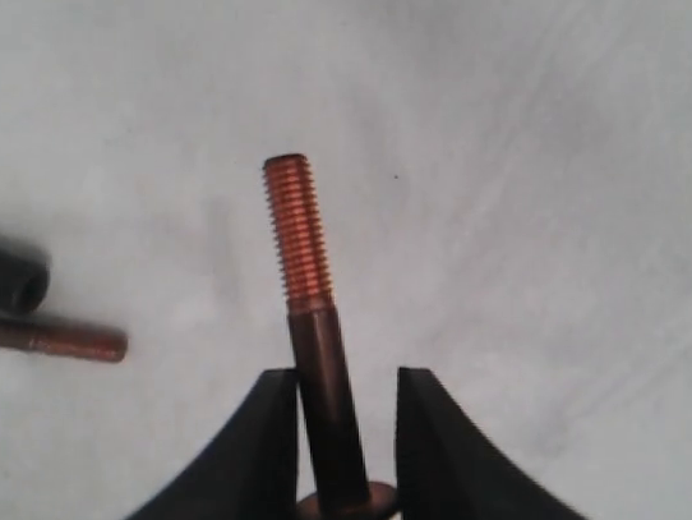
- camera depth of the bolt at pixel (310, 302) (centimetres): 10.8
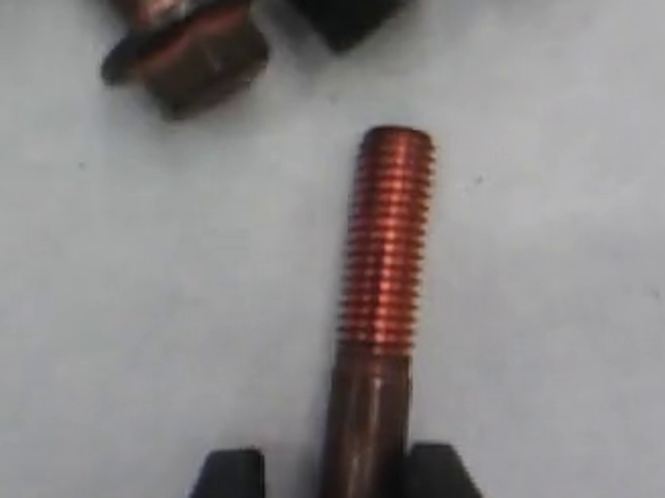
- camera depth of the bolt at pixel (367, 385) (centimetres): 11.7
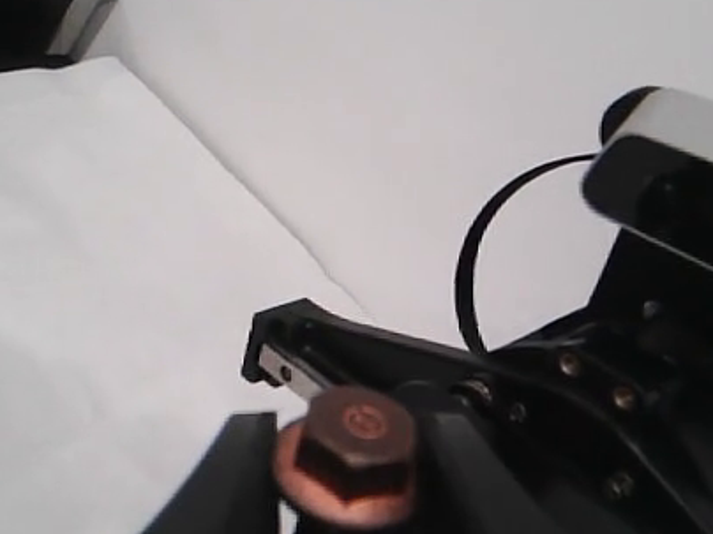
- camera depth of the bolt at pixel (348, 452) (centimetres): 9.9
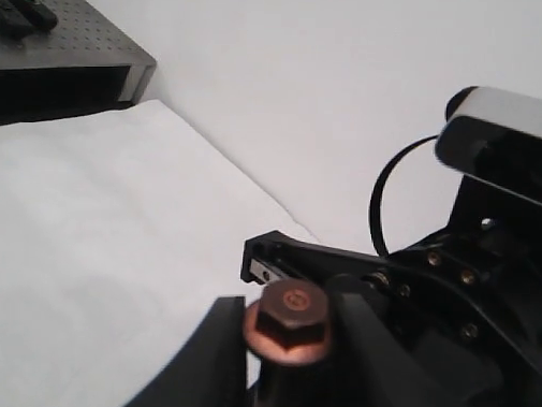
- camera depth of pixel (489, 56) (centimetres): 66.0
